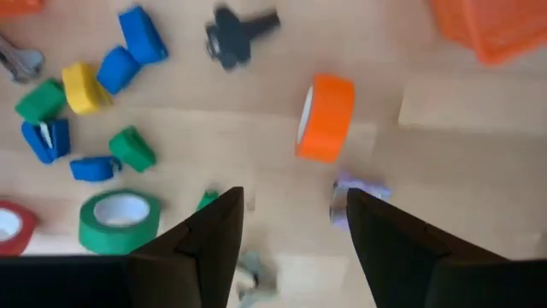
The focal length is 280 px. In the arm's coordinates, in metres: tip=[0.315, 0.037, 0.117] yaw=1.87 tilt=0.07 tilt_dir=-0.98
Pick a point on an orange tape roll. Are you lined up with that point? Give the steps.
Orange tape roll: at (326, 120)
Spot straight below the gripper: (295, 118)
Error right in the picture ≈ 0.017 m
Error up in the picture ≈ 0.014 m
Picture right, in the arm's axes = (cos(yaw), sin(yaw)) = (cos(1.87), sin(1.87)) = (-0.295, 0.956)
Picture up, in the arm's axes = (-sin(yaw), cos(yaw)) = (-0.956, -0.295)
Move = error right × picture right + error up × picture up = 0.017 × (-0.295, 0.956) + 0.014 × (-0.956, -0.295) = (-0.018, 0.012) m
New position = tip + move = (0.315, 0.037) + (-0.018, 0.012) = (0.297, 0.049) m
Distance to move = √((-0.018)² + 0.012²) = 0.022 m
Lined up (within 0.02 m)? 0.022 ≥ 0.02, so no
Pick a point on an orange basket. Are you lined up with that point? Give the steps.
Orange basket: at (498, 26)
Spot straight below the gripper: (295, 118)
Error right in the picture ≈ 0.142 m
Error up in the picture ≈ 0.069 m
Picture right, in the arm's axes = (cos(yaw), sin(yaw)) = (cos(1.87), sin(1.87)) = (-0.295, 0.956)
Picture up, in the arm's axes = (-sin(yaw), cos(yaw)) = (-0.956, -0.295)
Move = error right × picture right + error up × picture up = 0.142 × (-0.295, 0.956) + 0.069 × (-0.956, -0.295) = (-0.108, 0.115) m
New position = tip + move = (0.315, 0.037) + (-0.108, 0.115) = (0.207, 0.152) m
Distance to move = √((-0.108)² + 0.115²) = 0.158 m
Lined up (within 0.02 m)? 0.158 ≥ 0.02, so no
